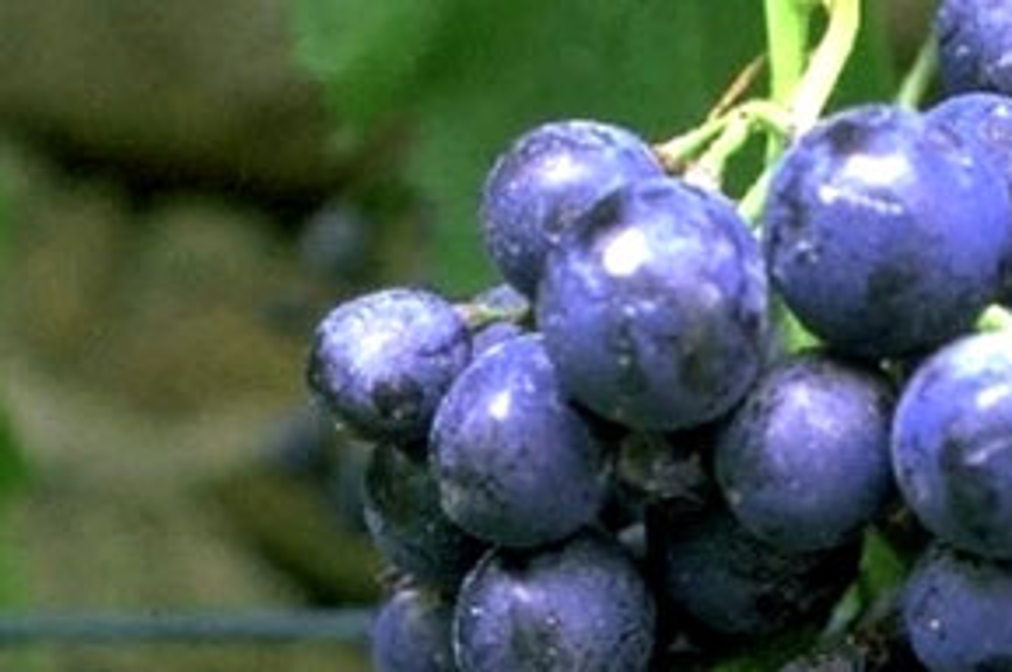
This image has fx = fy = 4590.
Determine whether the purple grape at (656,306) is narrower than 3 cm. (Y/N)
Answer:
Y
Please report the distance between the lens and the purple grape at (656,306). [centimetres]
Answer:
26.5
